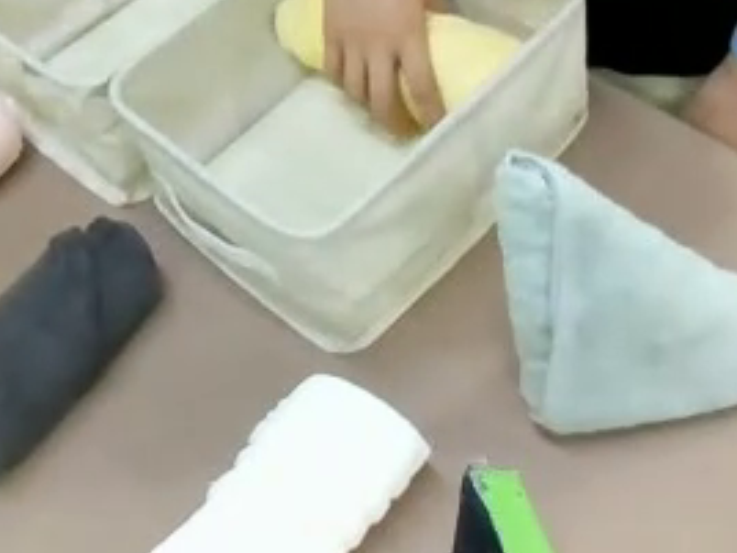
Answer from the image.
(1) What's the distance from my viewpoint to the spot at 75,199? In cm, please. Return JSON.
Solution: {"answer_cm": 78}
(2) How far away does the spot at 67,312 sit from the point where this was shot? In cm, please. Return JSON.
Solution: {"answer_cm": 64}
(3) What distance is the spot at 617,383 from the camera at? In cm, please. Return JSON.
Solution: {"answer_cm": 58}
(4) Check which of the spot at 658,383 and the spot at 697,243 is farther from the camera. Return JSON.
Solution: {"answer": "spot at 697,243"}
